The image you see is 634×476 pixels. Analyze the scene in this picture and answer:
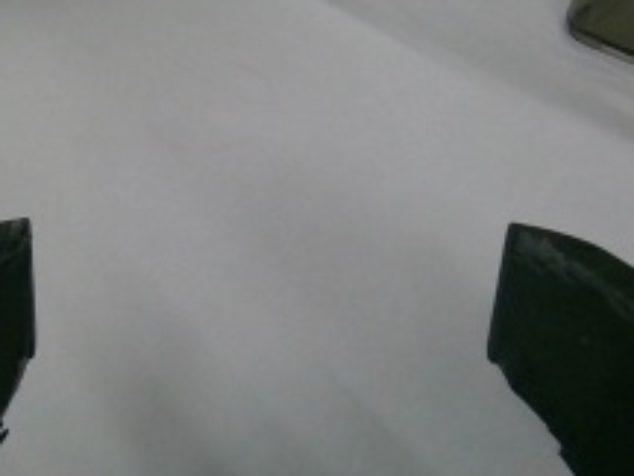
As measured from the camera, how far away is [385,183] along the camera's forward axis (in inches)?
6.61

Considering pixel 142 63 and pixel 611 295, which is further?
pixel 142 63

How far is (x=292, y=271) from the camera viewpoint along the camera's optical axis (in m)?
0.15

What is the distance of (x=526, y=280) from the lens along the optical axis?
0.09 m

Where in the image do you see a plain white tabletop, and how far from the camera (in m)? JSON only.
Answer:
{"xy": [239, 151], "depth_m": 0.175}

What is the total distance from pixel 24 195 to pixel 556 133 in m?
0.14

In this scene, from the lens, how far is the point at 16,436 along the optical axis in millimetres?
126

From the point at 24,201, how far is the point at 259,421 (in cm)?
8.9

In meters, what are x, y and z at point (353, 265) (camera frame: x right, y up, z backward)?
(0.008, -0.006, -0.153)

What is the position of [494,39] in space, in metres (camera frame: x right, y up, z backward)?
(0.052, 0.060, -0.201)

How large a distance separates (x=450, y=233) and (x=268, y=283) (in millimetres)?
45

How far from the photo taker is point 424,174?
170 millimetres

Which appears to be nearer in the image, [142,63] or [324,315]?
[324,315]

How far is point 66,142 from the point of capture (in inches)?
6.97

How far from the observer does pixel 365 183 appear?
0.17 meters

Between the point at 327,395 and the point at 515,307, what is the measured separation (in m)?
0.05

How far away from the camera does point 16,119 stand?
18.3 centimetres
